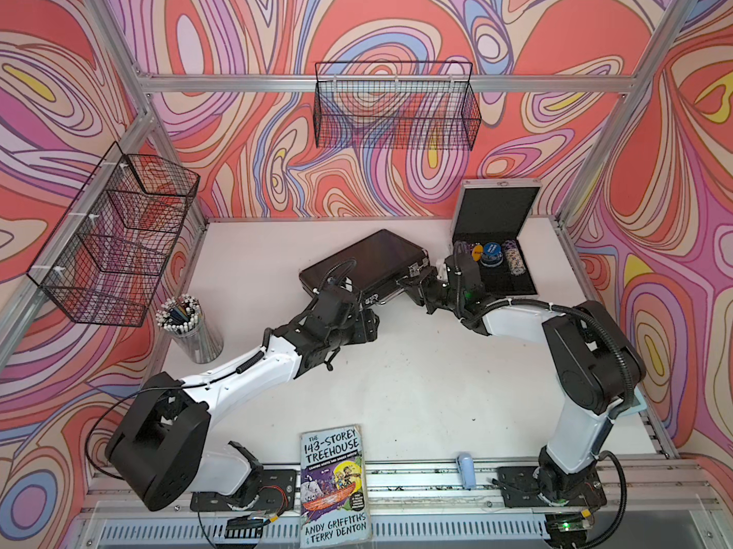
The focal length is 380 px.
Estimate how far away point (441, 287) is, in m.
0.831
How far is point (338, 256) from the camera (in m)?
1.060
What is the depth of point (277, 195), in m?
1.188
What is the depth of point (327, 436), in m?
0.790
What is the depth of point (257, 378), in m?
0.512
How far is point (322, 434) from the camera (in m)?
0.793
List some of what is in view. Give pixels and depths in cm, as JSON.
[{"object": "silver aluminium poker case", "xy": [492, 215], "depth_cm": 105.4}]
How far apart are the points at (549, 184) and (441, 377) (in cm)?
69.7
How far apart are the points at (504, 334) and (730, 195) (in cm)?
48.7
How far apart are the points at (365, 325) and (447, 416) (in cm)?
29.1
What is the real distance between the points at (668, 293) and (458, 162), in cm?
59.9
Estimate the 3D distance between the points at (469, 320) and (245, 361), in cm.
41.9
